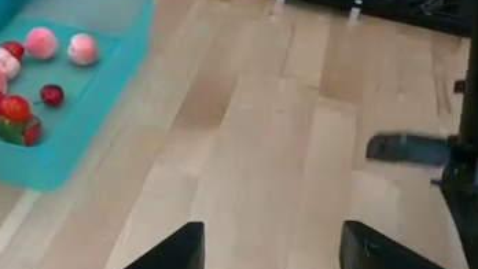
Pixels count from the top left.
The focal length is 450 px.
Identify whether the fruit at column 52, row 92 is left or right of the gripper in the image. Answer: left
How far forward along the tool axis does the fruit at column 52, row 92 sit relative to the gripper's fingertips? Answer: about 34.7 centimetres
